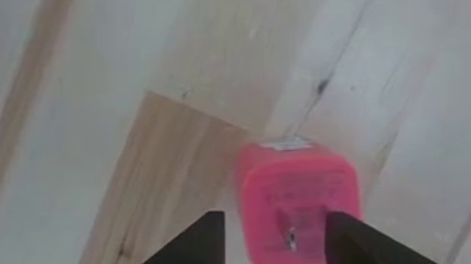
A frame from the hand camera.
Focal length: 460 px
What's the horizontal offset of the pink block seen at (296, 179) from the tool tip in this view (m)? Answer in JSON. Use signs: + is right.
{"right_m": 0.007}
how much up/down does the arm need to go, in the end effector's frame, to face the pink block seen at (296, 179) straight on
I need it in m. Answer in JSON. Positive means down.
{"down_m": -0.002}
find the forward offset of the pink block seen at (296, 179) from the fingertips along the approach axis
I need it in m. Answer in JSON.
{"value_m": 0.023}
